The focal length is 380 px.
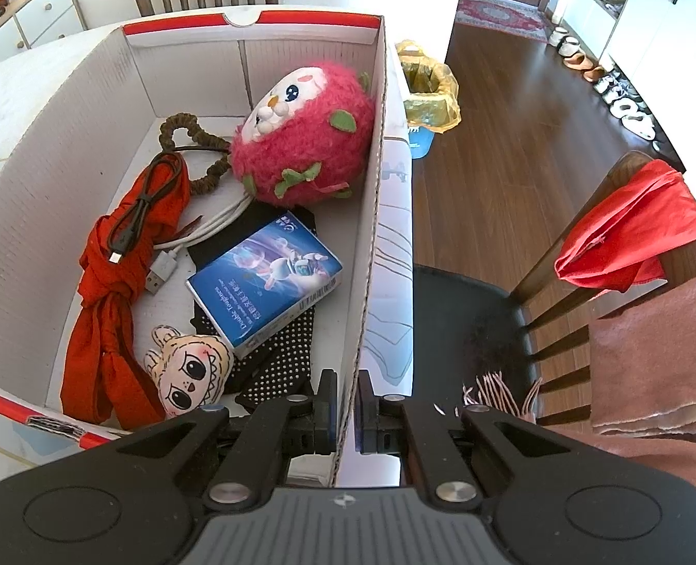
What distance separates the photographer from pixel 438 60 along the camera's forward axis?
1.101m

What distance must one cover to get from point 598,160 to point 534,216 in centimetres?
58.6

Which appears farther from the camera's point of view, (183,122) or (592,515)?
(183,122)

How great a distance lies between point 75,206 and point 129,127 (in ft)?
0.304

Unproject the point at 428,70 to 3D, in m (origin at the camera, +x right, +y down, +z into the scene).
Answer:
(0.262, -0.689, 1.096)

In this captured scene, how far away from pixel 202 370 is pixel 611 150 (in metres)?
1.921

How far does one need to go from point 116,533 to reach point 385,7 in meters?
1.318

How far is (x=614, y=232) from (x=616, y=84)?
79.41 inches

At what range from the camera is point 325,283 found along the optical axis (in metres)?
0.207

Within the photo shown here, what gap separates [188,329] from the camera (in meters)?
0.221

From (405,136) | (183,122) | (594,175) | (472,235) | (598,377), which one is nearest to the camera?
(183,122)

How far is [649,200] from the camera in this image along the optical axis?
0.970 feet

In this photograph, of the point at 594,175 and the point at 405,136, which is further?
the point at 594,175

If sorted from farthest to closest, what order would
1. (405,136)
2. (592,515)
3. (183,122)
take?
(405,136) → (183,122) → (592,515)

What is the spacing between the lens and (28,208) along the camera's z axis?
0.172m

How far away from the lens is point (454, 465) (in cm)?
6.4

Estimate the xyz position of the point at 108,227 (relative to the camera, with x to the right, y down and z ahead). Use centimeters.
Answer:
(-14.3, -3.4, 19.8)

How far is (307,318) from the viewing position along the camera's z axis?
0.220 metres

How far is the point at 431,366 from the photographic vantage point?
0.531 meters

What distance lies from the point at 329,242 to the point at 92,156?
0.627 feet

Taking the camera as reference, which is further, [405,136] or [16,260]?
[405,136]

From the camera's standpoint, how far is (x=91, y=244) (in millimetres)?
193

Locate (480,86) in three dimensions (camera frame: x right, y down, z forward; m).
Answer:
(0.607, -0.899, 1.526)
